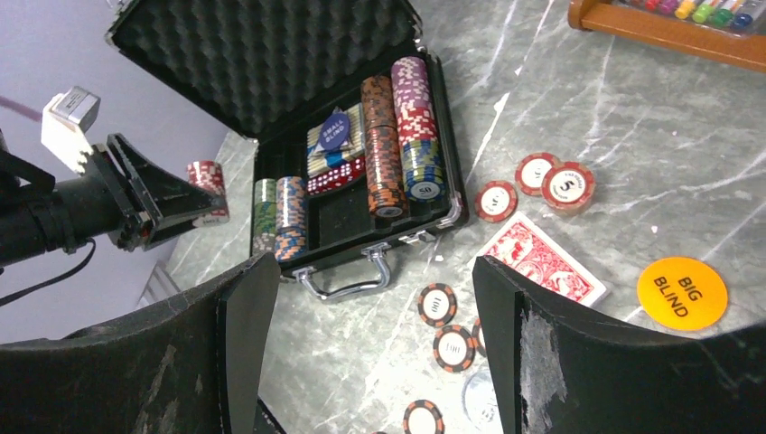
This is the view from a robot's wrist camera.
Input: Is the red-backed card deck located on the left relative to the gripper in this image?
Output: No
Input: Is the yellow disc located on the left relative to the gripper in this image?
Output: No
Input: Compute the depth of the yellow disc in camera coordinates. [m]
Output: Approx. 0.262 meters
Input: Tool tip moves 0.21 meters along its heading. Still short of the red-backed card deck afterwards?
Output: No
